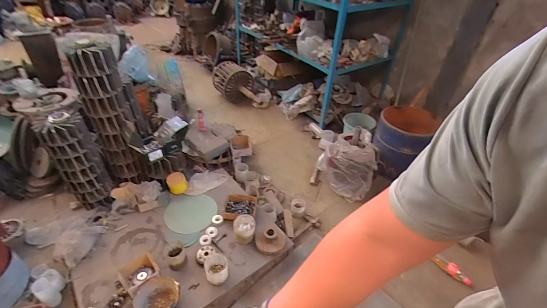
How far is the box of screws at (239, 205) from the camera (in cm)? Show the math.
Edges: (224, 206), (256, 206)
True size ~ 19.2 cm
Size in the image = 256 - 224 = 32 px
Focal length ~ 280 px
Distance from the camera = focal length * true size / size in the image = 280 * 19.2 / 32 = 168.0 cm
